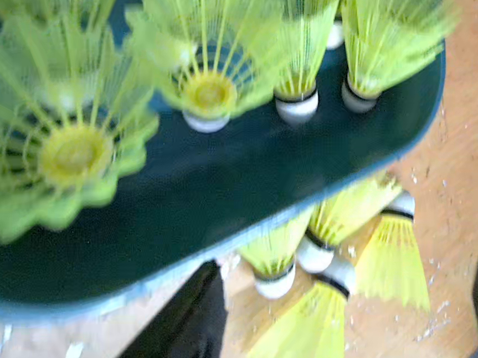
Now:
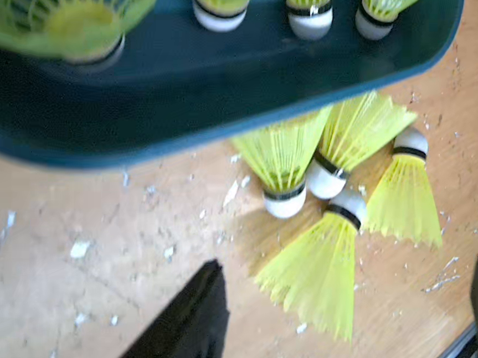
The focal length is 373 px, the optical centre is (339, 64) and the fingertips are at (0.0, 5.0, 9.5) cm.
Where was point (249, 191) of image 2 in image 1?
[240, 269]
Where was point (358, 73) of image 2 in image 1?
[348, 162]
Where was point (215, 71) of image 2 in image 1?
[204, 164]
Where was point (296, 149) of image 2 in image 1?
[286, 239]
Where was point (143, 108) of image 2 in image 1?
[132, 220]
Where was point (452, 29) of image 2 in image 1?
[436, 102]
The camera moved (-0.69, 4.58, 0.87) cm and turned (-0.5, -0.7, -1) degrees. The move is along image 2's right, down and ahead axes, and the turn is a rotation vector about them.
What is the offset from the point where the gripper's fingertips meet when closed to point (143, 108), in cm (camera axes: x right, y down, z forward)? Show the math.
In image 1: (132, 220)
Lens distortion: small, but non-square pixels can throw off triangulation
Depth by eye ≈ 16.6 cm
Right of the camera ≈ -8.8 cm
Down from the camera ≈ 1.8 cm
From the fingertips = (right, down, depth) - fingertips = (-8.8, 1.8, 16.6) - (0.0, 5.0, 9.5) = (-8.8, -3.2, 7.1) cm
If I closed now, would that point be between the fingertips? no
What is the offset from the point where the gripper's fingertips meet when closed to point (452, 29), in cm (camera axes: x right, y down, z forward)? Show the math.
In image 1: (436, 102)
Lens distortion: small
Without the rotation = (436, 102) rotated by (0.5, 0.7, 1) degrees = (440, 101)
Parallax in y = 101 - 29 = 72 px
Pixels from centre = 101 - 64 = 37 px
Depth = (focal length · move down - pixels from centre · move ahead) / parallax = (373 · 4.58 - 37 · 0.87) / 72 = (1708.34 - 32.19) / 72 = 1676.15 / 72 = 23.3 cm
Right of the camera = (x - centre x) · depth / focal length = (452 - 339) · 23.3 / 373 = 7.1 cm
Down from the camera = (y - centre y) · depth / focal length = (29 - 64) · 23.3 / 373 = -2.2 cm
From the fingertips = (right, down, depth) - fingertips = (7.1, -2.2, 23.3) - (0.0, 5.0, 9.5) = (7.1, -7.2, 13.8) cm
If I closed now, would that point be between the fingertips? no
